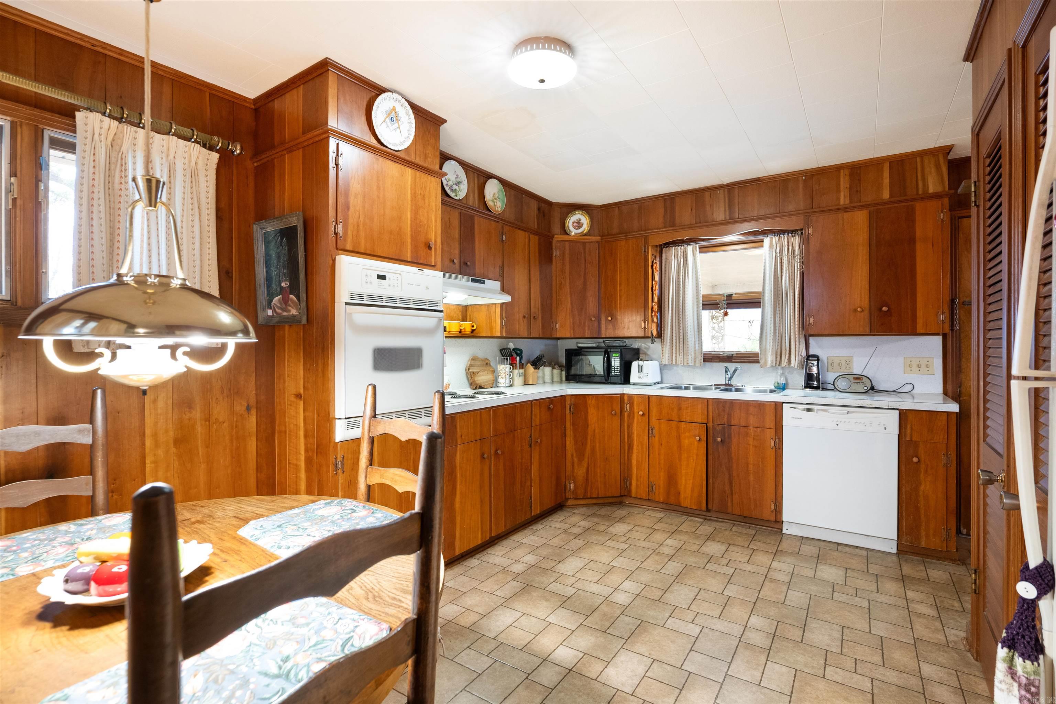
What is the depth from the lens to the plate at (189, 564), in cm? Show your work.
Edge pixels: (37, 592), (213, 551)
Physical size across the view ≈ 37.6 cm
Size in pixels = √((213 − 37)² + (592 − 551)²) = 181 px
Focal length ≈ 470 px
Distance = focal length × physical size ÷ size in pixels = 470 × 37.6 ÷ 181 = 97.6 cm
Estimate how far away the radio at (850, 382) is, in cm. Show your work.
Edge pixels: (832, 382), (872, 383)
Physical size across the view ≈ 28.0 cm
Size in pixels = √((872 − 832)² + (383 − 382)²) = 40 px
Distance = focal length × physical size ÷ size in pixels = 470 × 28.0 ÷ 40 = 329.0 cm
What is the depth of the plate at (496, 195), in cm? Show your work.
Edge pixels: (491, 178), (497, 213)
Physical size across the view ≈ 25.3 cm
Size in pixels = √((497 − 491)² + (213 − 178)²) = 36 px
Distance = focal length × physical size ÷ size in pixels = 470 × 25.3 ÷ 36 = 330.3 cm
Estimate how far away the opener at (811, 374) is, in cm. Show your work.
Edge pixels: (813, 354), (812, 389)
Physical size across the view ≈ 26.1 cm
Size in pixels = √((813 − 812)² + (389 − 354)²) = 35 px
Distance = focal length × physical size ÷ size in pixels = 470 × 26.1 ÷ 35 = 350.5 cm
